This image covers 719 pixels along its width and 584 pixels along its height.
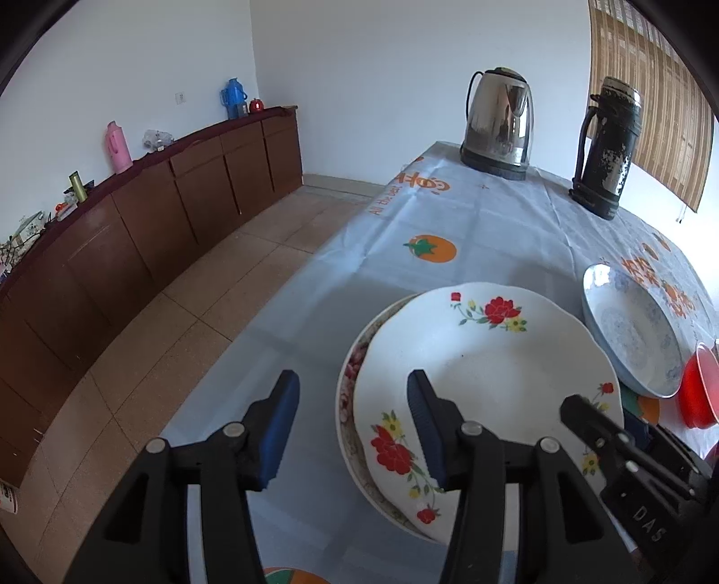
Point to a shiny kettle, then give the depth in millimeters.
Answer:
(499, 126), 408 millimeters

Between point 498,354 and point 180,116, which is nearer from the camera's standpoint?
point 498,354

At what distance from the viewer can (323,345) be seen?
202mm

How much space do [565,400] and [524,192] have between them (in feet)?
1.489

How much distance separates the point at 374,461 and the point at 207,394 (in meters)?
0.133

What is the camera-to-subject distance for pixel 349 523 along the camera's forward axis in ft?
0.389

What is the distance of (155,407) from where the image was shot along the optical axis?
967mm

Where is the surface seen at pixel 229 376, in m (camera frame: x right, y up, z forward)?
(-0.090, -0.051, 0.184)

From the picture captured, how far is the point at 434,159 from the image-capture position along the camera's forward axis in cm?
51.4

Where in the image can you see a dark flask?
(606, 148)

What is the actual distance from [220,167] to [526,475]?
2004 mm

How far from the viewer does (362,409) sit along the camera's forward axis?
0.404ft

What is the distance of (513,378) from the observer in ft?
0.522

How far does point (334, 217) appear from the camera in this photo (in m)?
1.956

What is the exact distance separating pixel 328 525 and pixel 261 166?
2220 mm

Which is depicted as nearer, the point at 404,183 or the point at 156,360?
the point at 404,183

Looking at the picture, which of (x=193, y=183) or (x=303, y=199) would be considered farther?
(x=303, y=199)

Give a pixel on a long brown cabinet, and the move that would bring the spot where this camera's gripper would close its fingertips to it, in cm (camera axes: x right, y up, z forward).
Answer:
(134, 224), offset (-122.6, 50.4, 101.2)

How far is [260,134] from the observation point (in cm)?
168.7

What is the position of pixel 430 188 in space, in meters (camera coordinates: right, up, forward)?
(0.126, 0.189, 0.396)

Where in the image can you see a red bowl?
[699,391]
